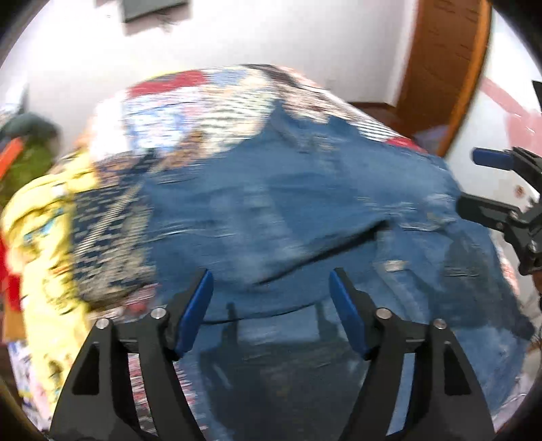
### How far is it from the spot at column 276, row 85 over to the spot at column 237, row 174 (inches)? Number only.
14.6

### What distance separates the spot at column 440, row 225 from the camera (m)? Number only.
0.235

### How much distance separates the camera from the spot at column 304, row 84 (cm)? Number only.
59.6

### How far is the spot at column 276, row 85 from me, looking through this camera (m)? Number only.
0.476

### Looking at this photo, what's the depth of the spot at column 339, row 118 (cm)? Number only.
37.4

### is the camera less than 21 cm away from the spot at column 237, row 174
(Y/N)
N.

